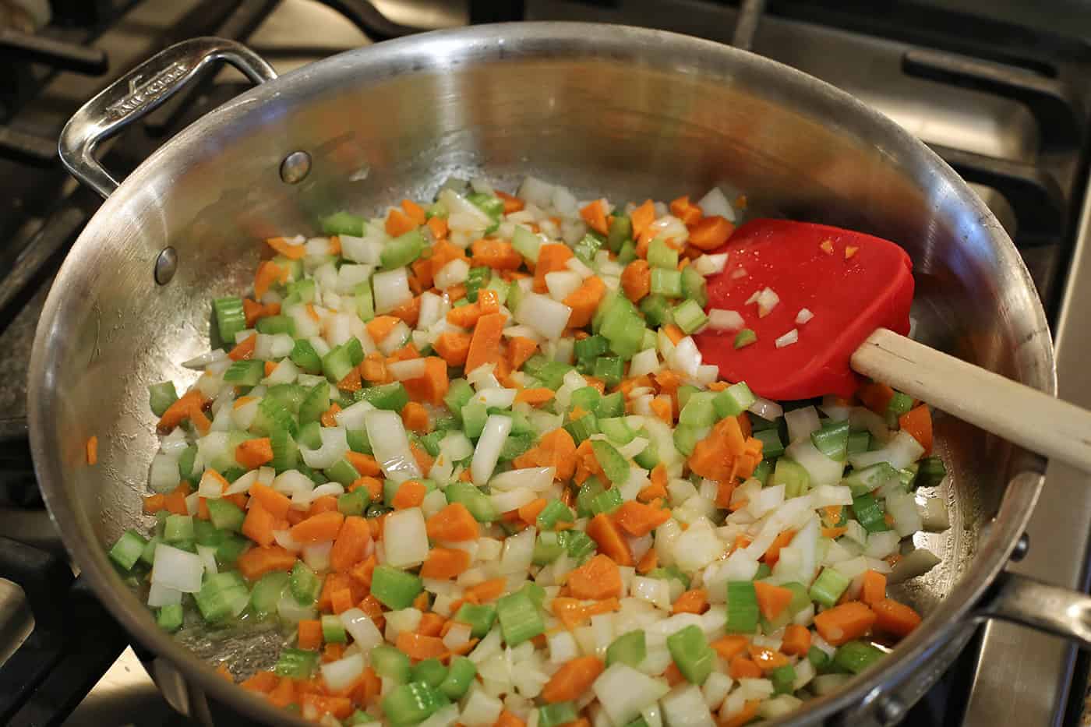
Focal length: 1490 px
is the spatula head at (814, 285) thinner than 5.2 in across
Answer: Yes
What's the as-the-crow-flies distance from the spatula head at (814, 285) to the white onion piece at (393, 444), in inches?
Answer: ~5.7 in
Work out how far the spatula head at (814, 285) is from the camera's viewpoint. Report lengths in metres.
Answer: ~0.482 m
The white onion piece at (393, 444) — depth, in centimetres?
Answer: ~45.8 cm
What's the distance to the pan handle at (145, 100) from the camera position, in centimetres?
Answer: ~45.6 cm
